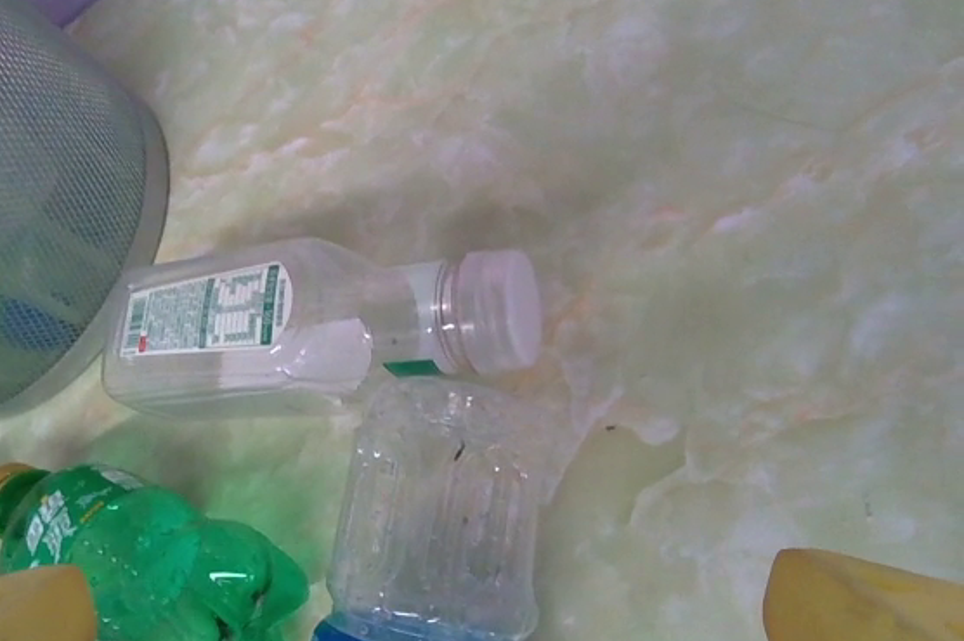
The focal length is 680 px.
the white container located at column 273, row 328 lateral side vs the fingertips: left
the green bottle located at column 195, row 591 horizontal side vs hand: left
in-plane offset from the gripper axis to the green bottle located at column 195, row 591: left 7.1 cm; down 9.3 cm
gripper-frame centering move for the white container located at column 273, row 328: left 4.9 cm; down 2.3 cm
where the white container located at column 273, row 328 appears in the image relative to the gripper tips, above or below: above
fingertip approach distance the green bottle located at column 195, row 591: 8.9 cm
